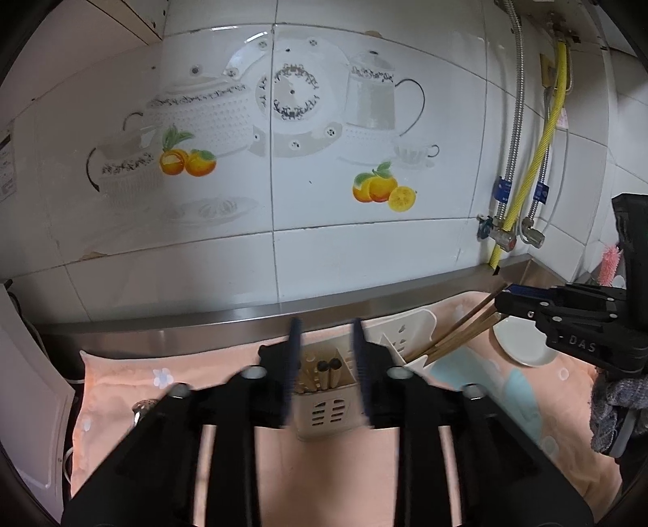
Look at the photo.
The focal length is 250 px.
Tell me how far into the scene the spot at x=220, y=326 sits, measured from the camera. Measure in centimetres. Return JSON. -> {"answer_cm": 30.7}
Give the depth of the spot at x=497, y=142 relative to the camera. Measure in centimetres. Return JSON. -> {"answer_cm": 32.2}
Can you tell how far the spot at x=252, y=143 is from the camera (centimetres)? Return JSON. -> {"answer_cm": 23.5}
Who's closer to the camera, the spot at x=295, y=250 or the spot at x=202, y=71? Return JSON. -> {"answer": "spot at x=202, y=71"}
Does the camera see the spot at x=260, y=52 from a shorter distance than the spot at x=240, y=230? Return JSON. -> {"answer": true}
